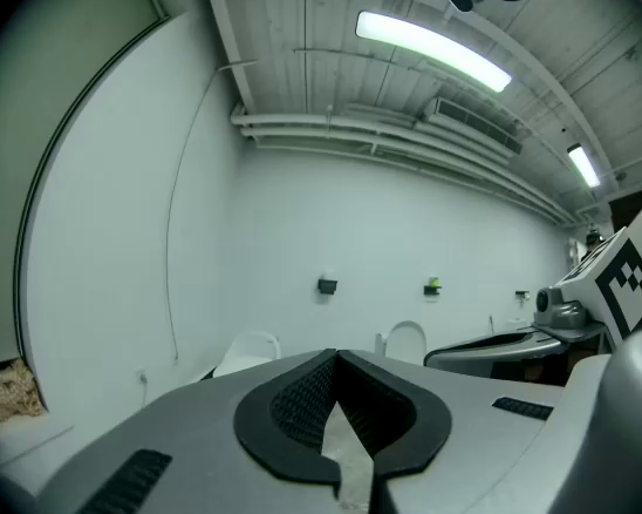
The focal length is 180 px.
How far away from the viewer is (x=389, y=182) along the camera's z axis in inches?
75.13

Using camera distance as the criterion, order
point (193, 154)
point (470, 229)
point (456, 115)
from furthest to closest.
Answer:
point (470, 229) → point (456, 115) → point (193, 154)

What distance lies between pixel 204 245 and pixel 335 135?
1.657 m

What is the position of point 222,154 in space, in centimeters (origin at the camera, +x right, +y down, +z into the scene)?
(-97.9, -100.8, 150.1)

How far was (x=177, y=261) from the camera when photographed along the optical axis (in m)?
1.119

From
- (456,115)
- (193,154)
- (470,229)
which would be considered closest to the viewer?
(193,154)

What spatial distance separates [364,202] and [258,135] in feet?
4.638

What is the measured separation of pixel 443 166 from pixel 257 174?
7.537ft

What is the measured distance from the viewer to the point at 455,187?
1950mm

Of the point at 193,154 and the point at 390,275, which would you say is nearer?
the point at 193,154

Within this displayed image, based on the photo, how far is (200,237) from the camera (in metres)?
1.389

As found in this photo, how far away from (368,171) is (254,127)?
135.6cm

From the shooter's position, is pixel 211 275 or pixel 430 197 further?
pixel 430 197

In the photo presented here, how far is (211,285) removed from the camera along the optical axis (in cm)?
159.0

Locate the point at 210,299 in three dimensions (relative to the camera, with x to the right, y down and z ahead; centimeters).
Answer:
(-108.6, 41.0, 156.4)

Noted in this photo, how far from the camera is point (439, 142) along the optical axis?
4.721ft

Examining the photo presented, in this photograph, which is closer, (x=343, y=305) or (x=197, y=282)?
(x=197, y=282)

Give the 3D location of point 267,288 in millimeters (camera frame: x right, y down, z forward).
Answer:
(-535, 309, 1728)

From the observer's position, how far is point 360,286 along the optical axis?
1.757m

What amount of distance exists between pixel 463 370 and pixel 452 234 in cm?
236.9

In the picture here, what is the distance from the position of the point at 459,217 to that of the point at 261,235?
241.9cm

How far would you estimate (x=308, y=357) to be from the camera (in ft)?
0.326

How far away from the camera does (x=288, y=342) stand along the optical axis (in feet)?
5.473
